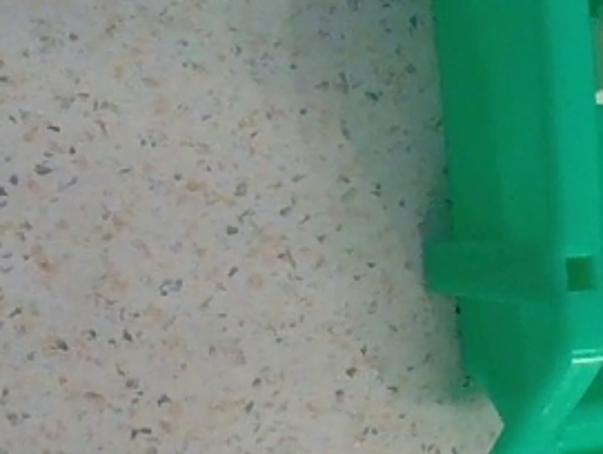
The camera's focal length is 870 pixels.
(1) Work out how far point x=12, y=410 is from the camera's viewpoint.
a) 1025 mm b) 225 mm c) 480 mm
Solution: b) 225 mm
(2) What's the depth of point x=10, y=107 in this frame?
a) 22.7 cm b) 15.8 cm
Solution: a) 22.7 cm
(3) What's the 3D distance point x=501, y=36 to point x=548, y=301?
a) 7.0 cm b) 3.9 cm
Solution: a) 7.0 cm
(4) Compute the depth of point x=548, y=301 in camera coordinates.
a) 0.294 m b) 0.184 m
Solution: b) 0.184 m
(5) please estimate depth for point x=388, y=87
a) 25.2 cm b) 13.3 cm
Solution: a) 25.2 cm
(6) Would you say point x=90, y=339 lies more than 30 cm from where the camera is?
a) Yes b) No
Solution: b) No
